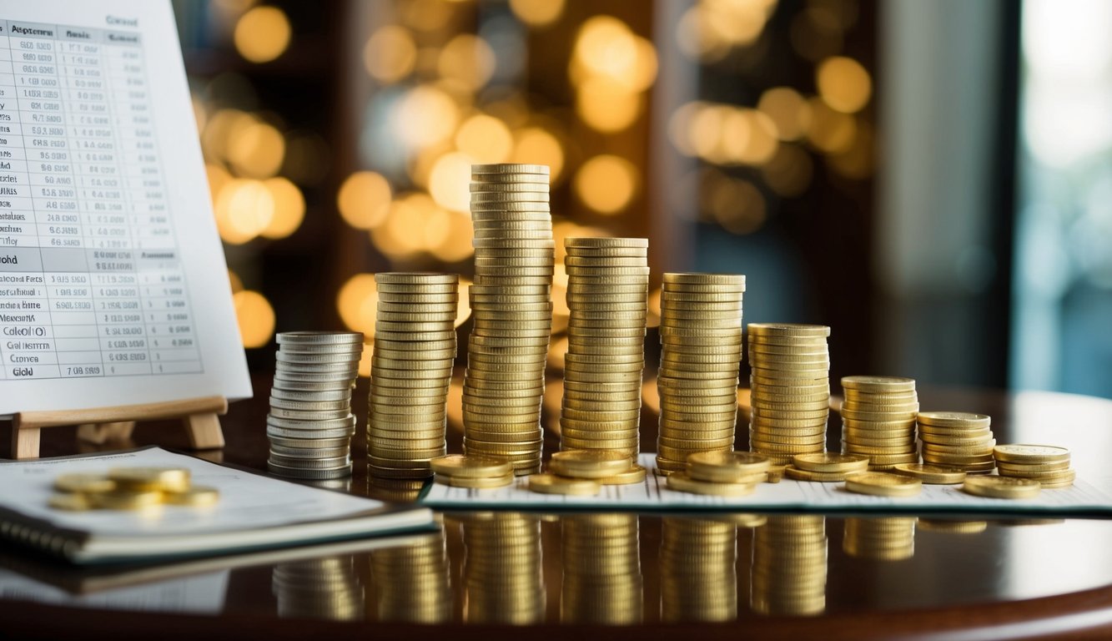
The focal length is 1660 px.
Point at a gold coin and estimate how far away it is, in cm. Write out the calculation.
Position in the image: (706, 487)
Opposite edges: (667, 481), (752, 491)
Apparent size = √((752 - 667)² + (491 - 481)²) = 86 px
True size ≈ 2.3 cm
Distance from the camera = focal length × true size / apparent size = 1660 × 2.3 / 86 = 44.4 cm
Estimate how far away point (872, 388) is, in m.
0.489
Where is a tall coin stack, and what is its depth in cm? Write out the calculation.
Position in the image: (508, 314)
Opposite edges: (513, 165), (515, 472)
Apparent size = √((515 - 513)² + (472 - 165)²) = 307 px
True size ≈ 9.0 cm
Distance from the camera = focal length × true size / apparent size = 1660 × 9.0 / 307 = 48.7 cm
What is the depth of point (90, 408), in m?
0.523
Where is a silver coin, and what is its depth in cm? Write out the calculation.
Position in the image: (310, 433)
Opposite edges: (267, 432), (354, 434)
Apparent size = √((354 - 267)² + (434 - 432)²) = 87 px
True size ≈ 2.5 cm
Distance from the camera = focal length × true size / apparent size = 1660 × 2.5 / 87 = 47.7 cm
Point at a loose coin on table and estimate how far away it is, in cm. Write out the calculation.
Position in the image: (883, 484)
Opposite edges: (845, 482), (922, 487)
Apparent size = √((922 - 845)² + (487 - 482)²) = 77 px
True size ≈ 2.1 cm
Distance from the camera = focal length × true size / apparent size = 1660 × 2.1 / 77 = 45.3 cm
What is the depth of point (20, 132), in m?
0.529
